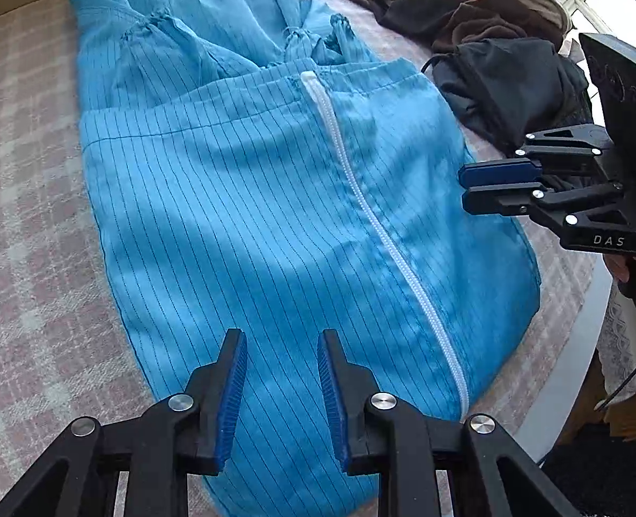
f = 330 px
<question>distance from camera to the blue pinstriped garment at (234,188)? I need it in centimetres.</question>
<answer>About 15.0 centimetres</answer>
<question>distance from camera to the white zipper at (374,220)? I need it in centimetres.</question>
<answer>About 16.4 centimetres</answer>
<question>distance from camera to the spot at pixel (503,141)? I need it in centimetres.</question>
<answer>About 32.2 centimetres</answer>
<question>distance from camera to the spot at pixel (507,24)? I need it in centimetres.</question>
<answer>About 28.5 centimetres</answer>
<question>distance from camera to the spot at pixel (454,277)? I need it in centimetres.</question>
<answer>About 17.5 centimetres</answer>
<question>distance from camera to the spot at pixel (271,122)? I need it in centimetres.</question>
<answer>About 15.9 centimetres</answer>
